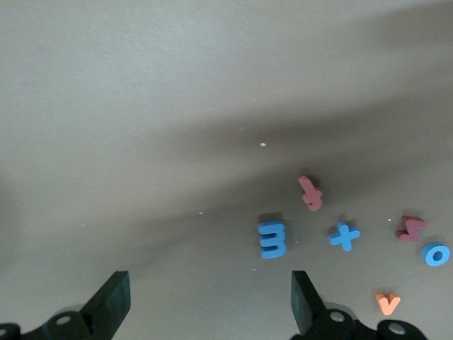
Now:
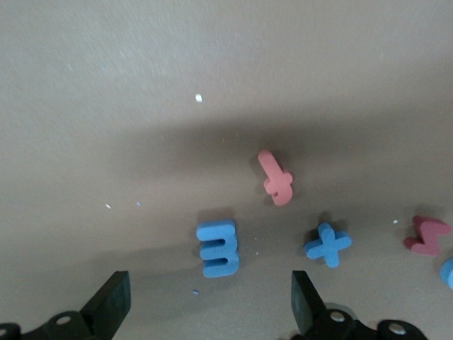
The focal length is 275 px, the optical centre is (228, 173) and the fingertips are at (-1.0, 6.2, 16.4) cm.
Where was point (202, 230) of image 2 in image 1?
[262, 228]
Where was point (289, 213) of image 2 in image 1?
[318, 215]
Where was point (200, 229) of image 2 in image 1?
[260, 227]
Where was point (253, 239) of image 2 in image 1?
[294, 232]
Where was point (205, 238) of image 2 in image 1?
[264, 232]
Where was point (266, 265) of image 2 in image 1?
[302, 250]
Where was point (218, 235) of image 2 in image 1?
[272, 230]
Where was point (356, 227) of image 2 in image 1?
[363, 224]
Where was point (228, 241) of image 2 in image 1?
[279, 234]
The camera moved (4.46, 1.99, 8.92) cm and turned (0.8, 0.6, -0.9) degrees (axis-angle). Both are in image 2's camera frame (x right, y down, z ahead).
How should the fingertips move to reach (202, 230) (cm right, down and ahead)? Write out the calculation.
Match in image 1: (262, 228)
Lens distortion: small
Corrected for the turn = (262, 228) rotated by (-0.8, -0.6, 0.9) degrees = (258, 232)
Shift in x = 258 - 202 = 56 px
Pixels from centre = 258 - 228 = 30 px
Depth = (focal length * move right - pixels from centre * move ahead) / shift = (275 * 4.46 - 30 * 8.92) / 56 = (1226.5 - 267.6) / 56 = 958.9 / 56 = 17.1 cm
Right of the camera = (x - centre x) * depth / focal length = (202 - 228) * 17.1 / 275 = -1.6 cm
Down from the camera = (y - centre y) * depth / focal length = (230 - 173) * 17.1 / 275 = 3.5 cm
Offset = (right, down, depth) - fingertips = (-1.6, 3.5, 17.1) - (-1.0, 6.2, 16.4) = (-0.6, -2.7, 0.7) cm
Is that point where the fingertips would close? no
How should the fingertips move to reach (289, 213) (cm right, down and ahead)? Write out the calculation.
Match in image 1: (318, 215)
Lens distortion: small
Corrected for the turn = (318, 215) rotated by (-0.8, -0.6, 0.9) degrees = (314, 220)
Shift in x = 314 - 289 = 25 px
Pixels from centre = 314 - 228 = 86 px
Depth = (focal length * move right - pixels from centre * move ahead) / shift = (275 * 4.46 - 86 * 8.92) / 25 = (1226.5 - 767.12) / 25 = 459.38 / 25 = 18.4 cm
Right of the camera = (x - centre x) * depth / focal length = (289 - 228) * 18.4 / 275 = 4.1 cm
Down from the camera = (y - centre y) * depth / focal length = (213 - 173) * 18.4 / 275 = 2.7 cm
Offset = (right, down, depth) - fingertips = (4.1, 2.7, 18.4) - (-1.0, 6.2, 16.4) = (5.1, -3.5, 2.0) cm
Is that point where the fingertips would close? no
